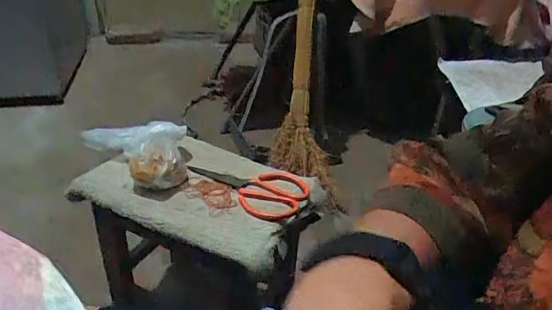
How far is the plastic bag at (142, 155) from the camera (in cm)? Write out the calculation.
Edges: (84, 144), (187, 131)
Real size ≈ 16.1 cm
Size in the image = √((187 − 84)² + (144 − 131)²) = 104 px
Focal length ≈ 440 px
Depth = focal length × real size / size in the image = 440 × 16.1 / 104 = 68.1 cm
